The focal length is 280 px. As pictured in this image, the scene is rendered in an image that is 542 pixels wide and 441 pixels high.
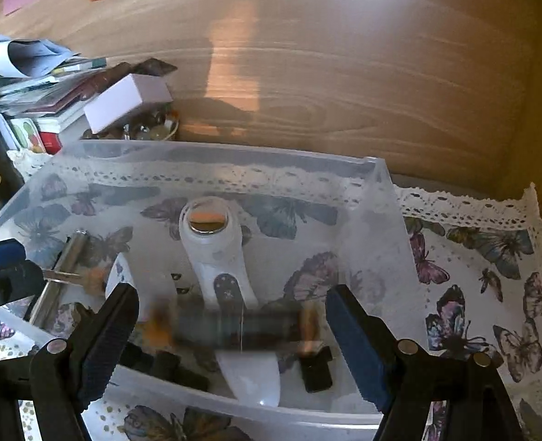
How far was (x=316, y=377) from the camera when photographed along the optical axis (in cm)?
14.3

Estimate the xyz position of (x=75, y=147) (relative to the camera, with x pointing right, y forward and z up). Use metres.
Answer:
(-0.166, 0.197, 0.064)

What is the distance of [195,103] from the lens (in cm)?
29.4

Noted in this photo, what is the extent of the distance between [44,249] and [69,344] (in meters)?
0.19

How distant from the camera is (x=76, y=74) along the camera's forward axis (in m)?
0.20

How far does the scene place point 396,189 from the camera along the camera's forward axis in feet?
0.86

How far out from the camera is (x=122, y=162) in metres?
0.23

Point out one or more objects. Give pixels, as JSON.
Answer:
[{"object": "butterfly cloth", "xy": [492, 280]}, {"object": "clear plastic box", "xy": [219, 153]}]

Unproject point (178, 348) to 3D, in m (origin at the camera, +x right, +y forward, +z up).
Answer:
(-0.051, 0.147, -0.075)

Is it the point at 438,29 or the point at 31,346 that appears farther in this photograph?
the point at 438,29

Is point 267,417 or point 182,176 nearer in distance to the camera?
point 267,417

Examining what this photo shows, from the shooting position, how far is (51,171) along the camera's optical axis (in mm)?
176

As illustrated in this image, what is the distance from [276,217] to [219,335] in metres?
0.12

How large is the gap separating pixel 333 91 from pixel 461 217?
18.2 centimetres

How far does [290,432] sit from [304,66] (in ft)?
0.98

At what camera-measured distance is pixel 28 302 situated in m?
0.15

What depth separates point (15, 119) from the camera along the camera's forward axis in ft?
0.64

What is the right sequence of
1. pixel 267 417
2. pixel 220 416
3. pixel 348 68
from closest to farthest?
pixel 267 417 → pixel 220 416 → pixel 348 68
